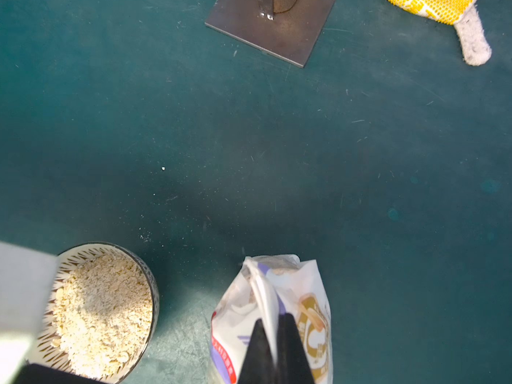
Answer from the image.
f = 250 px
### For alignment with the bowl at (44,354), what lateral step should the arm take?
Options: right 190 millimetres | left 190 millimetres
left 190 millimetres

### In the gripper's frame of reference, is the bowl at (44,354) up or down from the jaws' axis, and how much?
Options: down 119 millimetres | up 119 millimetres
down 119 millimetres

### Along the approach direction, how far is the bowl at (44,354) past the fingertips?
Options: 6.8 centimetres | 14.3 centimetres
6.8 centimetres

